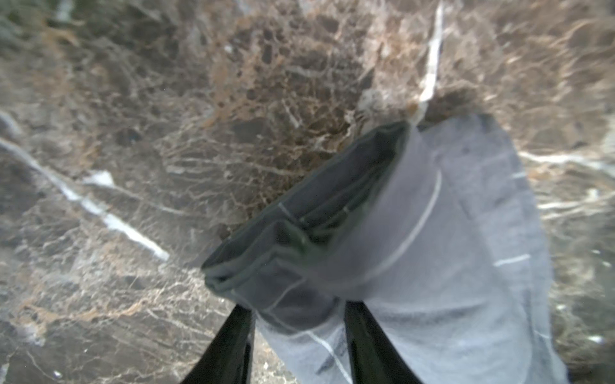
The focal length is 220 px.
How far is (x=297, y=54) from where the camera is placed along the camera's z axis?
7.5 centimetres

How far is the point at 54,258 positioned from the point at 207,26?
120 mm

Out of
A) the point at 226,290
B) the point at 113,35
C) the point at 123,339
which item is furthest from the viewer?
the point at 123,339

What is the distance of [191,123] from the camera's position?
0.269 feet

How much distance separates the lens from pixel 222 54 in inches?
2.95

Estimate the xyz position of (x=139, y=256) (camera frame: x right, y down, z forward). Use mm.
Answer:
(-77, 30, 101)

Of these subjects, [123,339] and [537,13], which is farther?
[123,339]

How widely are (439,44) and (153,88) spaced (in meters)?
0.103

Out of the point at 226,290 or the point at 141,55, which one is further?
the point at 226,290

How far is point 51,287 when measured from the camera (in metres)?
0.105

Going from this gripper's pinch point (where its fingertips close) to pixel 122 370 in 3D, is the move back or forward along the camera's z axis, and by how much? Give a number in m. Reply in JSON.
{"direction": "forward", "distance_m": 0.030}

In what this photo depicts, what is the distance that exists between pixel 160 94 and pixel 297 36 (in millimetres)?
53

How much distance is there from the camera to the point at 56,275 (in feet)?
0.336

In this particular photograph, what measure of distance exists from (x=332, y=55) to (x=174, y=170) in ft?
0.243

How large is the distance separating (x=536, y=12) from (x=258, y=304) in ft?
0.474

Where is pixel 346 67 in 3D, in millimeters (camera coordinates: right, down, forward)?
(15, -41, 77)

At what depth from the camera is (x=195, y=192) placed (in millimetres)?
91

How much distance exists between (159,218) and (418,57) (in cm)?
12.0

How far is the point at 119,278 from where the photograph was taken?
10.4 cm

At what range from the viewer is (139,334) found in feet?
0.382

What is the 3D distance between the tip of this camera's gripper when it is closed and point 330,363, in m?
0.038

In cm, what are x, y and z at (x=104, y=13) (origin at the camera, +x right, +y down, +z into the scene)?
(-6.5, -5.3, 7.0)

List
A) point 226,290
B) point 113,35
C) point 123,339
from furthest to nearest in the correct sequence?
1. point 123,339
2. point 226,290
3. point 113,35

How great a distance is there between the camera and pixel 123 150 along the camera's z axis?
0.277ft

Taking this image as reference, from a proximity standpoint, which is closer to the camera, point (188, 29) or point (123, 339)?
point (188, 29)

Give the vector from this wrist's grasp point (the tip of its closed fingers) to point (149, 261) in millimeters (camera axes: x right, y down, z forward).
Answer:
(-73, -18, 6)

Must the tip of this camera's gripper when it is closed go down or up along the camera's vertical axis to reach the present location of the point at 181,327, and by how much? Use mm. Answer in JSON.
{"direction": "down", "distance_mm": 20}
